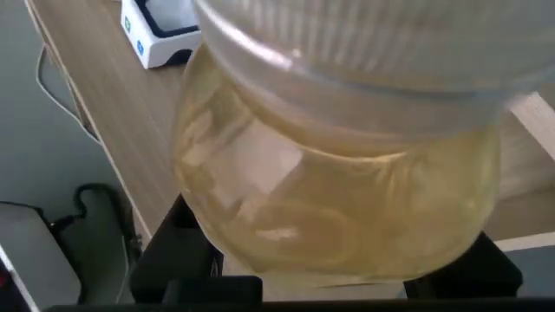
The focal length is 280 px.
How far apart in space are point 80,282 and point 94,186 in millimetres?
357

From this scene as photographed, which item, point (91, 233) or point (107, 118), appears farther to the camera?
point (91, 233)

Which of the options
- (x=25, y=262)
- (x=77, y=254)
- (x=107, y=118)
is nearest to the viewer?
(x=107, y=118)

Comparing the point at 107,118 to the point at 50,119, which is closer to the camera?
the point at 107,118

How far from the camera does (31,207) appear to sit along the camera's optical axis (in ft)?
2.420

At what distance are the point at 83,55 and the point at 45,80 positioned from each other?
3.027 feet

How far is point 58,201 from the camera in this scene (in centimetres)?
89.4

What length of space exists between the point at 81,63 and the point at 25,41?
1079 millimetres

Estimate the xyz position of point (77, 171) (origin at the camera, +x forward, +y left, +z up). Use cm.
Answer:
(96.1, 67.5, -5.4)

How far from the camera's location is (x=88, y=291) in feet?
2.706

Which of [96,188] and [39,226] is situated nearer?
[39,226]

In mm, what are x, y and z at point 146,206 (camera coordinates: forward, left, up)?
(336, 153, -61)

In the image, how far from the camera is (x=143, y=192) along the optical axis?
34.1cm

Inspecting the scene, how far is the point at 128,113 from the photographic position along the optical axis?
380 mm

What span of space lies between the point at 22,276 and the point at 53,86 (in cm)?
78.0

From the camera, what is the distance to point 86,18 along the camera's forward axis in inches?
16.65

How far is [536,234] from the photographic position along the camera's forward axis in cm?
33.6

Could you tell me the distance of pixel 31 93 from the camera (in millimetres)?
1029

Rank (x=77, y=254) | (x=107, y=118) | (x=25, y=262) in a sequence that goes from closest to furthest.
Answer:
(x=107, y=118), (x=25, y=262), (x=77, y=254)

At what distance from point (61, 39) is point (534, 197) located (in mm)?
701

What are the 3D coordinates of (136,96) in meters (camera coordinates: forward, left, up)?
(0.396, 0.195, 0.082)

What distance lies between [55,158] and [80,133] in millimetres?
123

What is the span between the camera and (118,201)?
0.966m
